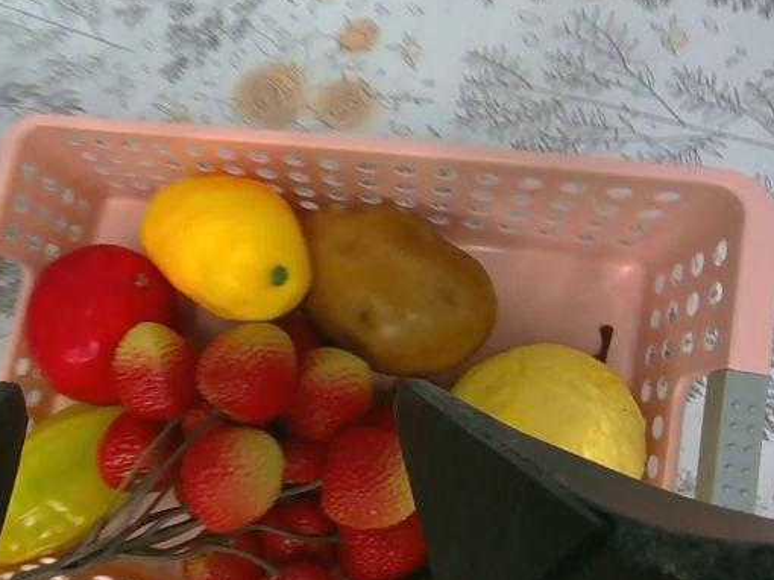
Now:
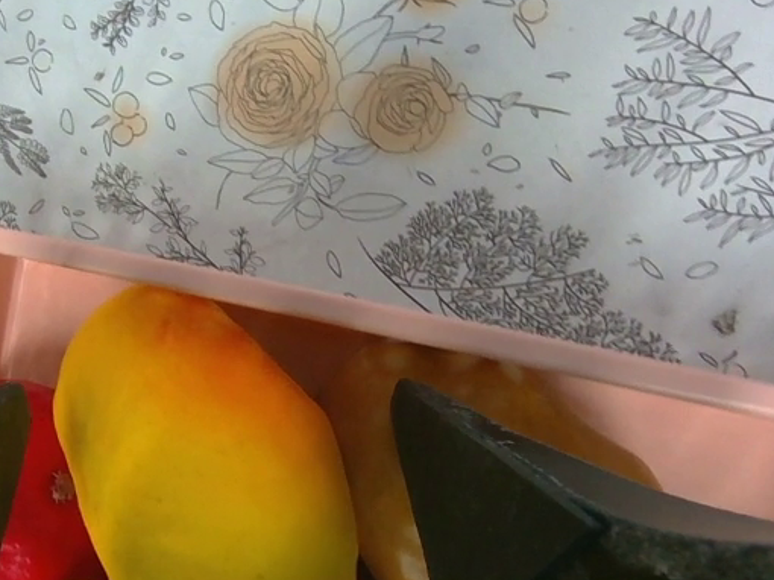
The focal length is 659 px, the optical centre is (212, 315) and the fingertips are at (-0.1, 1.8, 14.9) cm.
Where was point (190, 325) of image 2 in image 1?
[220, 175]
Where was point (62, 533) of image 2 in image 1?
[140, 300]
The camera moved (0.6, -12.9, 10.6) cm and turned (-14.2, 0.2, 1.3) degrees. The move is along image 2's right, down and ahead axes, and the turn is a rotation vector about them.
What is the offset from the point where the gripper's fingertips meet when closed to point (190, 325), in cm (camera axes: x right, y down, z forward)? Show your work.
Same point in image 1: (220, 175)
Lens distortion: small
With the camera's turn undone = (220, 175) rotated by (14.2, -0.2, -1.3) degrees = (213, -9)
Shift in y = -9 - 325 = -334 px
Pixels from centre = -9 - 315 = -324 px
Depth = (focal length * move down - pixels from centre * move ahead) / shift = (659 * (-12.9) - (-324) * 10.6) / (-334) = (-8501.1 - (-3434.4)) / (-334) = -5066.7 / (-334) = 15.2 cm
Right of the camera = (x - centre x) * depth / focal length = (190 - 212) * 15.2 / 659 = -0.5 cm
Down from the camera = (y - centre y) * depth / focal length = (325 - 315) * 15.2 / 659 = 0.2 cm
Offset = (right, down, depth) - fingertips = (-0.5, 0.2, 15.2) - (-0.1, 1.8, 14.9) = (-0.4, -1.6, 0.3) cm
Between the fingers? maybe
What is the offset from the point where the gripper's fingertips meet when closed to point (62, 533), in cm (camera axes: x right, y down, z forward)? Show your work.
Same point in image 1: (140, 300)
Lens distortion: small
With the camera's turn undone = (140, 300) rotated by (14.2, -0.2, -1.3) degrees = (133, 134)
Shift in y = 134 - 533 = -399 px
Pixels from centre = 134 - 315 = -181 px
Depth = (focal length * move down - pixels from centre * move ahead) / shift = (659 * (-12.9) - (-181) * 10.6) / (-399) = (-8501.1 - (-1918.6)) / (-399) = -6582.5 / (-399) = 16.5 cm
Right of the camera = (x - centre x) * depth / focal length = (62 - 212) * 16.5 / 659 = -3.8 cm
Down from the camera = (y - centre y) * depth / focal length = (533 - 315) * 16.5 / 659 = 5.5 cm
Offset = (right, down, depth) - fingertips = (-3.8, 5.5, 16.5) - (-0.1, 1.8, 14.9) = (-3.7, 3.7, 1.6) cm
Between the fingers? no
